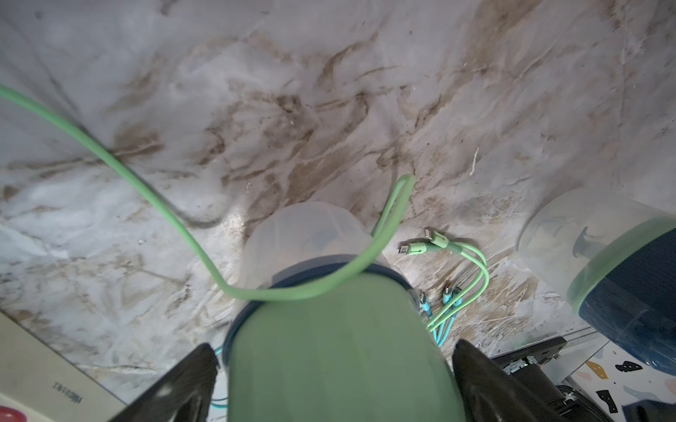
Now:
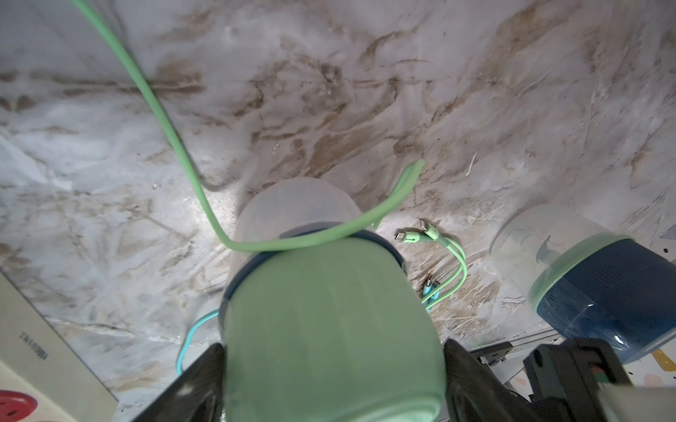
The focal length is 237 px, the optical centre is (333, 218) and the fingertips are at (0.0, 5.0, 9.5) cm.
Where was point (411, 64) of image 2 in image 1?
[377, 73]
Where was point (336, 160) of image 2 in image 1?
[315, 187]
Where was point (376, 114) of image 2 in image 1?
[349, 133]
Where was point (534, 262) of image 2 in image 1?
[571, 258]
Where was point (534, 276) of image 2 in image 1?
[572, 275]
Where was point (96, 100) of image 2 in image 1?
[69, 176]
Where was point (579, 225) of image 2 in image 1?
[623, 211]
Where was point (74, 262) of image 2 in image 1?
[87, 316]
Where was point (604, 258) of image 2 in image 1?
[658, 252]
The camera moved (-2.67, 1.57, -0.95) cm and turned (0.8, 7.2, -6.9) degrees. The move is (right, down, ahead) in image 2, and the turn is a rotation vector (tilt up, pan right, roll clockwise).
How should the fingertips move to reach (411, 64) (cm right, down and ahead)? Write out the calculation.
Match in image 1: (377, 73)
Lens distortion: small
Without the rotation = (377, 73) rotated by (-0.8, -7.2, 6.9) degrees = (363, 85)
Parallax in x = 363 - 411 = -48 px
Pixels from centre = 363 - 333 = 30 px
Depth = (focal length × move right - pixels from centre × move ahead) / parallax = (237 × (-2.67) - 30 × (-0.95)) / (-48) = (-632.79 - (-28.5)) / (-48) = -604.29 / (-48) = 12.6 cm
Right of the camera ≈ 4.1 cm
Down from the camera ≈ -7.7 cm
From the fingertips = (right, down, depth) - fingertips = (4.1, -7.7, 12.6) - (0.0, 5.0, 9.5) = (4.1, -12.7, 3.1) cm
If I closed now, would that point be between the fingertips? no
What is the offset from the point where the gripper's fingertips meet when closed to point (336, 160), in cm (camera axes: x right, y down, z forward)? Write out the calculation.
Match in image 1: (315, 187)
Lens distortion: small
Without the rotation = (315, 187) rotated by (-0.8, -7.2, 6.9) degrees = (288, 186)
Parallax in x = 288 - 336 = -48 px
Pixels from centre = 288 - 333 = -45 px
Depth = (focal length × move right - pixels from centre × move ahead) / parallax = (237 × (-2.67) - (-45) × (-0.95)) / (-48) = (-632.79 - 42.75) / (-48) = -675.54 / (-48) = 14.1 cm
Right of the camera ≈ 0.1 cm
Down from the camera ≈ -3.3 cm
From the fingertips = (right, down, depth) - fingertips = (0.1, -3.3, 14.1) - (0.0, 5.0, 9.5) = (0.1, -8.3, 4.6) cm
If I closed now, would that point be between the fingertips? no
